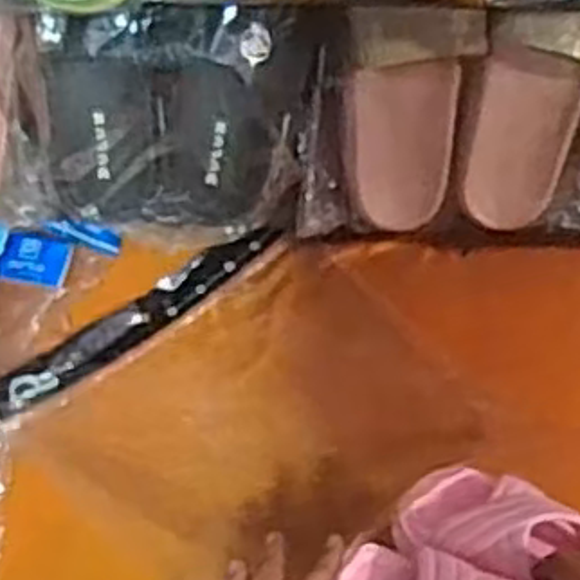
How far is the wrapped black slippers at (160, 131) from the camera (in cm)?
78.7
